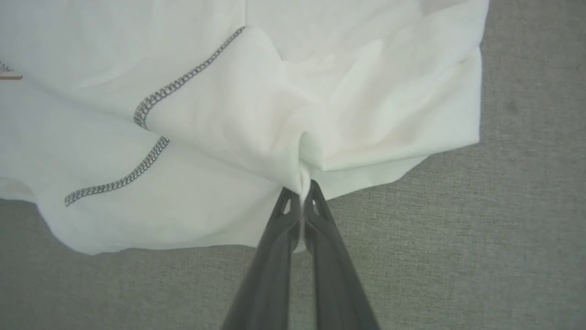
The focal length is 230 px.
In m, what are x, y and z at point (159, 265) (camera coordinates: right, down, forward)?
(-0.088, 0.067, 0.146)

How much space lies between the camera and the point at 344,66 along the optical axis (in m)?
0.133

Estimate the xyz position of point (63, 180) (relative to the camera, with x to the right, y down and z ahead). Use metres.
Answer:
(-0.169, 0.012, 0.158)

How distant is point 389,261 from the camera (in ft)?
0.416

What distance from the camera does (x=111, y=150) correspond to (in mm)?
155

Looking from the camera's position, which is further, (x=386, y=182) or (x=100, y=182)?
(x=100, y=182)

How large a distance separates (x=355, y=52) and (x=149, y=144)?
0.148 m

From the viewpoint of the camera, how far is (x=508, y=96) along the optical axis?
0.419 feet

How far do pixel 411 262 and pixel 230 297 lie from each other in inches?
4.33

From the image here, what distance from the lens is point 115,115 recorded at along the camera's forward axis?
0.506 feet

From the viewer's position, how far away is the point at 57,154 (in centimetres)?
15.9

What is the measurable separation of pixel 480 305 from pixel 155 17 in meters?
0.278

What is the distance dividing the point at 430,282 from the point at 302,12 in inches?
7.14

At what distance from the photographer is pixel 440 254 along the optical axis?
0.407ft

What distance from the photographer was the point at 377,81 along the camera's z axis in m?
0.129

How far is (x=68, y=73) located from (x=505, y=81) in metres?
0.297

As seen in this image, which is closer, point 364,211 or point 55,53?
point 364,211

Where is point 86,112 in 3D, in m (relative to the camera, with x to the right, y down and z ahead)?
(-0.154, -0.038, 0.162)

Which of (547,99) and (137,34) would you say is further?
(137,34)

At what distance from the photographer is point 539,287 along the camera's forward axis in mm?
117

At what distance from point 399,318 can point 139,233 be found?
0.547 ft
